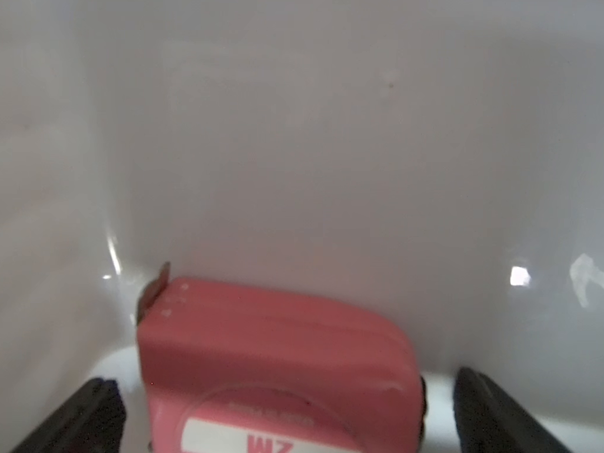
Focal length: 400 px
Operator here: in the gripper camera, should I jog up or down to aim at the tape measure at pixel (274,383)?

up

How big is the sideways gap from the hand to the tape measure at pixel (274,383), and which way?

0.003 m to the left

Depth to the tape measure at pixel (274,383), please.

0.079 m

